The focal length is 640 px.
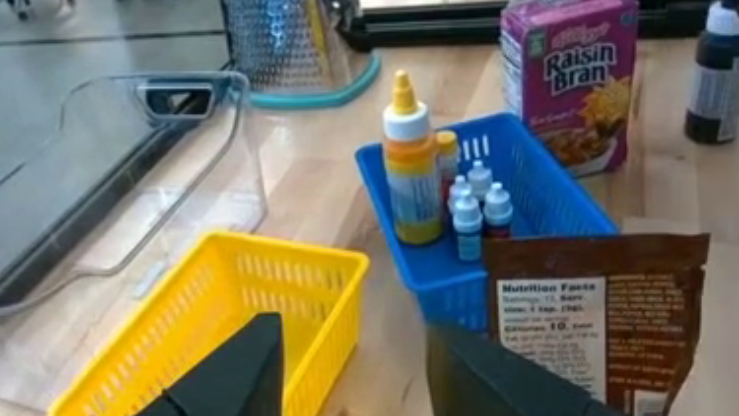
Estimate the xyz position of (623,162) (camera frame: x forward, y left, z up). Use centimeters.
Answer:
(48.5, -18.2, 3.2)

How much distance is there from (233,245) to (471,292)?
5.71 inches

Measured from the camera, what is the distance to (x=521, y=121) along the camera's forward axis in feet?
1.427

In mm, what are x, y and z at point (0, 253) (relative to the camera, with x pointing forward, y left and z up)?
(467, 287, -35)

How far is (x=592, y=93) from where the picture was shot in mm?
438

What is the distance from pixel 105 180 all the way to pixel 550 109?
1.193 feet

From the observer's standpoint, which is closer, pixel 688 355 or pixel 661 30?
pixel 688 355

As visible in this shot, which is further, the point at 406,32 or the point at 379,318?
the point at 406,32

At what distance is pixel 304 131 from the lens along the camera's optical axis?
0.599 meters

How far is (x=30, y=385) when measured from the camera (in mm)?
382

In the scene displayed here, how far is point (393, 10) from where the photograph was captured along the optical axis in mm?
752

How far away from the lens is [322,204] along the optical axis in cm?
50.0

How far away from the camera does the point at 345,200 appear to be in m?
0.500

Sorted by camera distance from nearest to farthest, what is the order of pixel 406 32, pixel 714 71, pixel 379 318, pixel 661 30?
pixel 379 318 → pixel 714 71 → pixel 661 30 → pixel 406 32

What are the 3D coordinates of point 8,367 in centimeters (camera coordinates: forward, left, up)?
(39.7, 24.0, -10.6)

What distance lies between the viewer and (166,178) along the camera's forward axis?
564 mm

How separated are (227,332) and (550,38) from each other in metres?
0.272

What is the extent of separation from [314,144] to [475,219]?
21.8cm

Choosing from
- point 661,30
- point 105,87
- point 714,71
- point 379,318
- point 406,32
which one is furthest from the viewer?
point 406,32

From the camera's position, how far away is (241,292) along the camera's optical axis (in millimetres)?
399

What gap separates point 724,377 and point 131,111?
1.524ft

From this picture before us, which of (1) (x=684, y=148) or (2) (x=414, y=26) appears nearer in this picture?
(1) (x=684, y=148)

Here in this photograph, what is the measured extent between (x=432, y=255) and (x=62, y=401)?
9.56 inches
